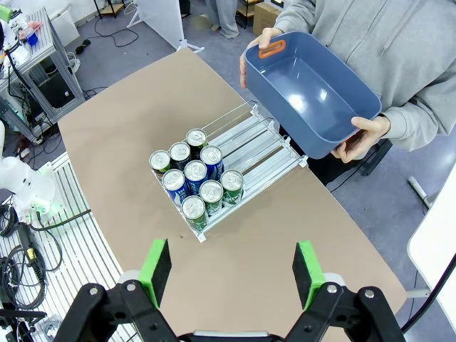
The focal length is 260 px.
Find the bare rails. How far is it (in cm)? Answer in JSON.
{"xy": [256, 147], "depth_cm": 75.2}
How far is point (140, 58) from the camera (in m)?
2.09
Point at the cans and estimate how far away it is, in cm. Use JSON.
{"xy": [196, 178], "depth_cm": 56.5}
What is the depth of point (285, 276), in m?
0.61
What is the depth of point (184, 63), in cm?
90.1
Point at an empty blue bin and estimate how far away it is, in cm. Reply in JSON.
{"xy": [313, 85], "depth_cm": 58.0}
